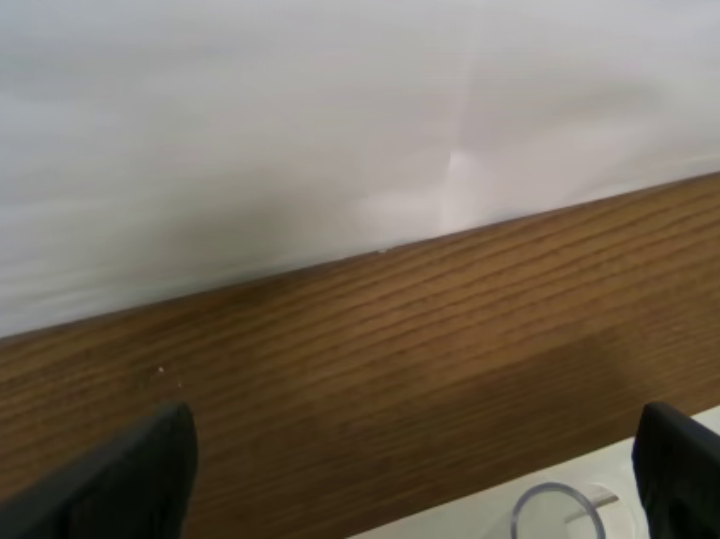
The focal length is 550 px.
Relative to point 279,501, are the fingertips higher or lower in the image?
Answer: higher
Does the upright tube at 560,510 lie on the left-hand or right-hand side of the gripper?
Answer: right
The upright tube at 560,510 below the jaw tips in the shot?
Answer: yes
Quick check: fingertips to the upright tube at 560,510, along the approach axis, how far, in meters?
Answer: 0.076
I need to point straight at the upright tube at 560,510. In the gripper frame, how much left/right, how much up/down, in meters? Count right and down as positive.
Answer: [0.056, 0.119]
